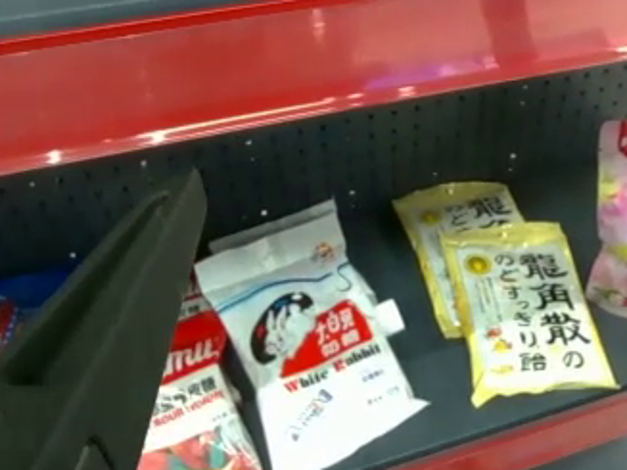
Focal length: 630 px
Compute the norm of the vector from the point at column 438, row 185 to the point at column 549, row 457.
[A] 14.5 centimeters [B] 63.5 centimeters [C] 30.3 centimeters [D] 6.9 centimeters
[C]

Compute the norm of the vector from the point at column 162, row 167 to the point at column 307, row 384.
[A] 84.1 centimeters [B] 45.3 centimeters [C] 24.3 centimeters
[C]

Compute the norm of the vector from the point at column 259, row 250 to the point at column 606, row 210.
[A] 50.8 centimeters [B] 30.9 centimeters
[B]

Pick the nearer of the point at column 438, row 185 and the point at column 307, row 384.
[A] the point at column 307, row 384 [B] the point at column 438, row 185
[A]

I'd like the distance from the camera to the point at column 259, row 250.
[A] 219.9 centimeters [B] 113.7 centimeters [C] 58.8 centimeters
[C]

